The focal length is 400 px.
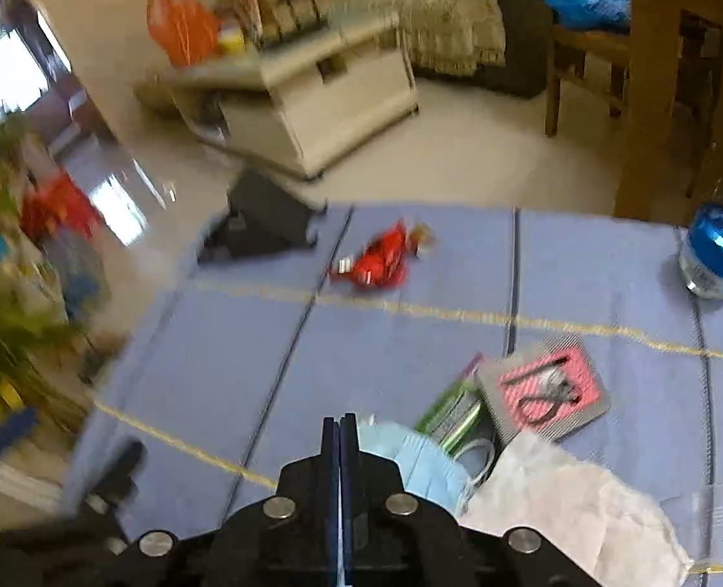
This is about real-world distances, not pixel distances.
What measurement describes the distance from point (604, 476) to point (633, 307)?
0.136 metres

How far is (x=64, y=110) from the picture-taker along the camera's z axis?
2297 mm

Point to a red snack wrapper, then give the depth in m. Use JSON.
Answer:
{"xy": [379, 262], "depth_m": 0.304}

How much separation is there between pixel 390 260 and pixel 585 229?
0.576ft

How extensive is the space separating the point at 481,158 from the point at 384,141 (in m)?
0.373

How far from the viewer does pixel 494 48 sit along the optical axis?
4.117 ft

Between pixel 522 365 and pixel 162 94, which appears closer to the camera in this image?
pixel 522 365

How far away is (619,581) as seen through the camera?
0.119 metres

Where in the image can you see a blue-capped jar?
(714, 256)

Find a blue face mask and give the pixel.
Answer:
(428, 465)

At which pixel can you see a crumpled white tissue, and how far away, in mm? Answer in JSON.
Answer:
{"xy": [576, 523], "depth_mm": 150}

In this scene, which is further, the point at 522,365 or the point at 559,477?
the point at 522,365

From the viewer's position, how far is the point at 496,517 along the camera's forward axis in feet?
0.518

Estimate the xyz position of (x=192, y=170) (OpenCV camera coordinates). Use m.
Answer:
(-0.793, -0.603, 1.703)

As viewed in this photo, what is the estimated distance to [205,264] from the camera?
407 mm

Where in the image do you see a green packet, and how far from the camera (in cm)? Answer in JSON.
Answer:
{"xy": [450, 410], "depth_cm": 22.3}

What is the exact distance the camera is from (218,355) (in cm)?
32.0

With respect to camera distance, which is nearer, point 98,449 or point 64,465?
point 98,449

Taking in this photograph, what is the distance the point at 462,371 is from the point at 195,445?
20.4 centimetres

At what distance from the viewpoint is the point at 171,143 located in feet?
6.847

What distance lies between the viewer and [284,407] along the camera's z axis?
0.272 m

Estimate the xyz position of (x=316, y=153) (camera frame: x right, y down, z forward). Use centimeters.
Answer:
(-14.5, -46.6, 125.8)

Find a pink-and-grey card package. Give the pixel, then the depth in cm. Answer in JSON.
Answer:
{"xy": [550, 391], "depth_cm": 20.4}
